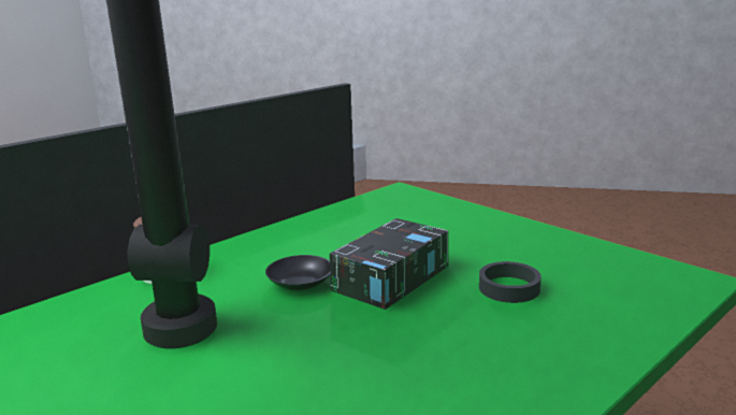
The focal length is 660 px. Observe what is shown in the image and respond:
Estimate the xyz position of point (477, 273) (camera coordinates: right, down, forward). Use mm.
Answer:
(177, 106, 1060)

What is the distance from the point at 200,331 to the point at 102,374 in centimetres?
12.8

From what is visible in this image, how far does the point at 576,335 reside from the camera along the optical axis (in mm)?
877

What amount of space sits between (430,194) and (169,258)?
0.715m

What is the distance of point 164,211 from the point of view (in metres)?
0.829

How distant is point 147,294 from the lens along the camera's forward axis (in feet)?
3.371

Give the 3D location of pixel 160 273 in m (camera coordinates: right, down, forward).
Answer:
(-0.268, 0.085, 0.851)

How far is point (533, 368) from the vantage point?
811 millimetres

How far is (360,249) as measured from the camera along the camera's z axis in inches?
39.44

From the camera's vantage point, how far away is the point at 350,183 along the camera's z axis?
1649mm

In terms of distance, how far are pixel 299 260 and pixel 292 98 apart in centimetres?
50.4

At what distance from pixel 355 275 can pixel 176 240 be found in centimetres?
26.8

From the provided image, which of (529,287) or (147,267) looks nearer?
(147,267)

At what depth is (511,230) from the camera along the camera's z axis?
4.018ft

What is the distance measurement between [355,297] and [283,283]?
0.364 ft

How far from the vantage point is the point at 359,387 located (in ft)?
2.574

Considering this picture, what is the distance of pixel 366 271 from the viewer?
37.69 inches

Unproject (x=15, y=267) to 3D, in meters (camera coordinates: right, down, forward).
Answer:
(-0.608, 0.103, 1.139)

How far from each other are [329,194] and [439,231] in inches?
23.21
